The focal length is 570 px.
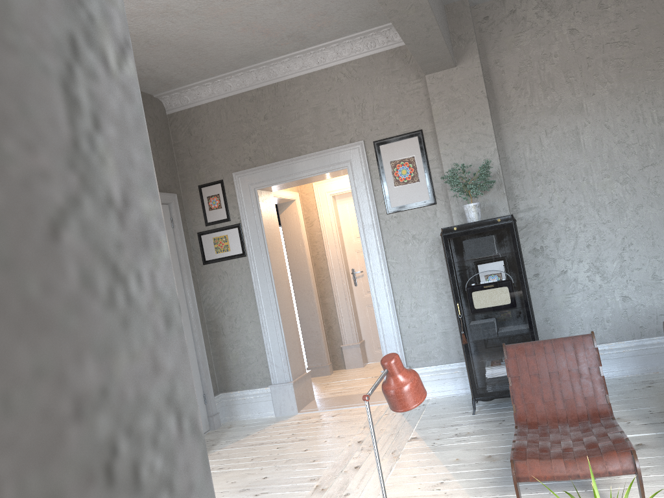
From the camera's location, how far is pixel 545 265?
15.9ft

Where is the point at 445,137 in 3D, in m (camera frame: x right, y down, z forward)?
(0.75, -0.94, 4.84)

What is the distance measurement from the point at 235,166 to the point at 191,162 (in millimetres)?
490

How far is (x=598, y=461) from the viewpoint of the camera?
2.37 meters

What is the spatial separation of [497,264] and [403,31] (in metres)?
1.82

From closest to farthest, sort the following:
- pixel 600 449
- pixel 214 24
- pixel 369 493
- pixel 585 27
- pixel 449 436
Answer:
pixel 600 449, pixel 369 493, pixel 449 436, pixel 214 24, pixel 585 27

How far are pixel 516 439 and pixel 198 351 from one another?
354 cm

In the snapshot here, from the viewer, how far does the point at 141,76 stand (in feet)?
16.7

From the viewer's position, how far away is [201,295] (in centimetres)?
577

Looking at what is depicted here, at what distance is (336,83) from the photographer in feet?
17.4

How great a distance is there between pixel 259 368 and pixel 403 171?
2366mm

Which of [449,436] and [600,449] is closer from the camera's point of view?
[600,449]

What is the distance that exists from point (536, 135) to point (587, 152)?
0.43 metres

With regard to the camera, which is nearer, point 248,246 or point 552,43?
point 552,43

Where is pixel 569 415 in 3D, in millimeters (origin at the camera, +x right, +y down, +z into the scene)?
(1130, 883, 3049)

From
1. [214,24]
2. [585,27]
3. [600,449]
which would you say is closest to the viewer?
[600,449]

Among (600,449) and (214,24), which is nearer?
(600,449)

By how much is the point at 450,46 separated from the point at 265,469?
3.50 meters

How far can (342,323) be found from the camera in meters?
7.27

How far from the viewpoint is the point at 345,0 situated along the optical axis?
438cm

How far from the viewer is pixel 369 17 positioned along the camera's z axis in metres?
4.76

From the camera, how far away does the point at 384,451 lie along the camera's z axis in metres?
4.00

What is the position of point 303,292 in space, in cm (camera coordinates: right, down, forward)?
(-66, 54, 714)
